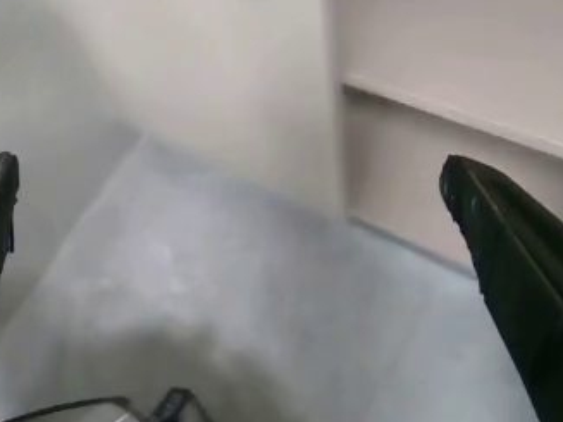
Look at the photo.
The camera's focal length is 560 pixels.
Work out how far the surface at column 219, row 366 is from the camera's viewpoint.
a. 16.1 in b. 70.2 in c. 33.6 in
c.
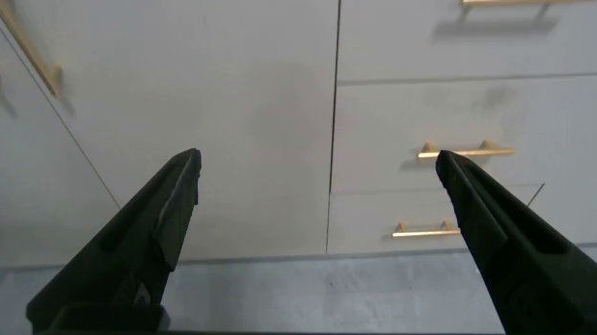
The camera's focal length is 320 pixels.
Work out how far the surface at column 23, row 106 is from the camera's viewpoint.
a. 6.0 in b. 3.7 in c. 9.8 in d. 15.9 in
d.
